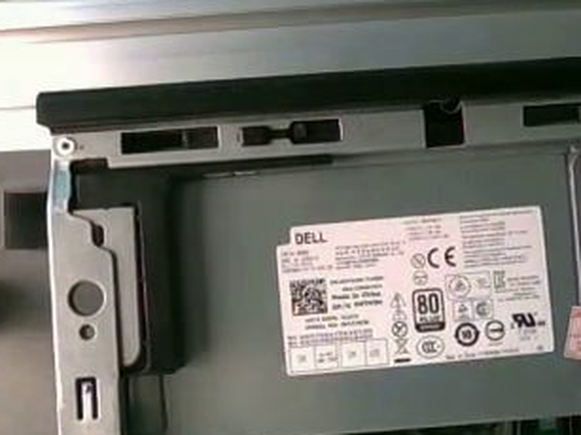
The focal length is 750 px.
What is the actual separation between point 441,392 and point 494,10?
0.232m

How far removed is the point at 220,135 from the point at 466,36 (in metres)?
0.209

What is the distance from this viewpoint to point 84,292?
0.206m

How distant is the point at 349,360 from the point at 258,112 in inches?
2.95

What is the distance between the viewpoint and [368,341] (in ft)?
0.705

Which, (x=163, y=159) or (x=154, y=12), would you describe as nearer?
(x=163, y=159)

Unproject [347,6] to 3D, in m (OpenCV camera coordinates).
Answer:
(0.029, -0.107, 0.378)

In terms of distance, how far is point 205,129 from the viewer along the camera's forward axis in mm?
210

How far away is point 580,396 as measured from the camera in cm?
21.1

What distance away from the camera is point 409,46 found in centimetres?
37.5

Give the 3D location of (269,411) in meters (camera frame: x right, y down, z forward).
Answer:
(-0.006, 0.056, 0.216)

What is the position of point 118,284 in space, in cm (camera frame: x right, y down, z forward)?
(-4.6, 1.8, 20.6)

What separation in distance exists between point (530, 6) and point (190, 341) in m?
0.260

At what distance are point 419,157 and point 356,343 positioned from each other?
2.22 inches

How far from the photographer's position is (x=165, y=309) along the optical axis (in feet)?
0.687

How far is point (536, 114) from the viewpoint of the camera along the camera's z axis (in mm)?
206

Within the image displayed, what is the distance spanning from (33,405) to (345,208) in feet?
0.763

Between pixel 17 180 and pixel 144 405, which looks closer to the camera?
pixel 144 405

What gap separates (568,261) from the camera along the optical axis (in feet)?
0.698

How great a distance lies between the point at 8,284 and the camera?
1.235 ft
